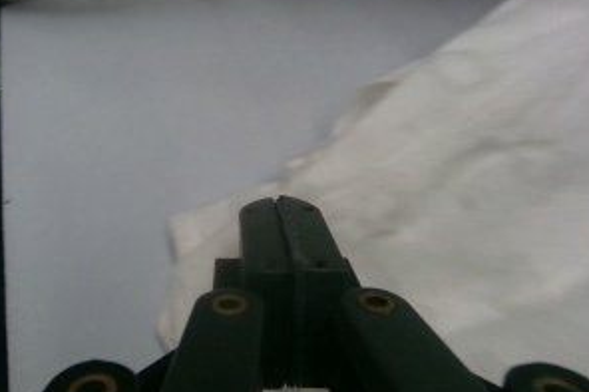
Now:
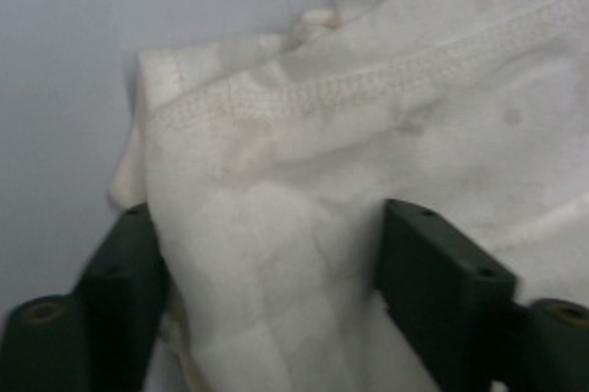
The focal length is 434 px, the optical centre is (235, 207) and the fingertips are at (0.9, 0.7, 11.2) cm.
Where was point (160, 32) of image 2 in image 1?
[189, 200]
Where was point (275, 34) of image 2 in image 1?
[274, 182]
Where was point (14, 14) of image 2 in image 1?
[85, 208]
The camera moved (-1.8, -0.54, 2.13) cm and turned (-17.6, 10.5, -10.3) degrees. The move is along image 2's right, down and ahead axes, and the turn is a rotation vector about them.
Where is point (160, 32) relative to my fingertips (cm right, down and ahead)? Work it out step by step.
Match in image 1: (189, 200)
Lens distortion: small
Without the rotation = (189, 200) rotated by (17.6, -10.5, 10.3) degrees = (116, 42)
Parallax in x = 116 − 160 = -44 px
Pixels from centre = 116 − 235 = -119 px
Depth = (focal length × move right − pixels from centre × move ahead) / parallax = (434 × (-1.8) − (-119) × 2.13) / (-44) = (-781.2 − (-253.47)) / (-44) = -527.73 / (-44) = 12.0 cm
Right of the camera = (x − centre x) × depth / focal length = (160 − 235) × 12.0 / 434 = -2.1 cm
Down from the camera = (y − centre y) × depth / focal length = (32 − 207) × 12.0 / 434 = -4.8 cm
From the fingertips = (right, down, depth) − fingertips = (-2.1, -4.8, 12.0) − (0.9, 0.7, 11.2) = (-3.0, -5.5, 0.8) cm
Between the fingers? no
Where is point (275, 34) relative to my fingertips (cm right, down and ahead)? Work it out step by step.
Match in image 1: (274, 182)
Lens distortion: small
Without the rotation = (274, 182) rotated by (17.6, -10.5, 10.3) degrees = (211, 42)
Parallax in x = 211 − 275 = -64 px
Pixels from centre = 211 − 235 = -24 px
Depth = (focal length × move right − pixels from centre × move ahead) / parallax = (434 × (-1.8) − (-24) × 2.13) / (-64) = (-781.2 − (-51.12)) / (-64) = -730.08 / (-64) = 11.4 cm
Right of the camera = (x − centre x) × depth / focal length = (275 − 235) × 11.4 / 434 = 1.1 cm
Down from the camera = (y − centre y) × depth / focal length = (34 − 207) × 11.4 / 434 = -4.5 cm
From the fingertips = (right, down, depth) − fingertips = (1.1, -4.5, 11.4) − (0.9, 0.7, 11.2) = (0.2, -5.2, 0.2) cm
Between the fingers? no
